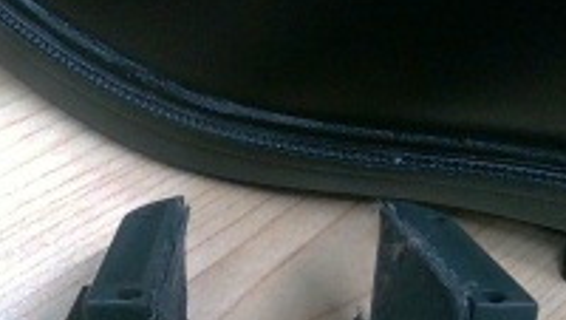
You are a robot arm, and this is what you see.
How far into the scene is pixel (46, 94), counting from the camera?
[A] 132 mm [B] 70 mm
[A]
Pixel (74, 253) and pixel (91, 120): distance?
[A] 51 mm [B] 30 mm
[B]
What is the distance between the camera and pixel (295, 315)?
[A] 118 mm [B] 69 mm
[A]
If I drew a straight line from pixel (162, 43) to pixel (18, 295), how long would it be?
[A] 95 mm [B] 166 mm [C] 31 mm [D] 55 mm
[D]
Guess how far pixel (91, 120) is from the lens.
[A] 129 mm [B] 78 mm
[A]
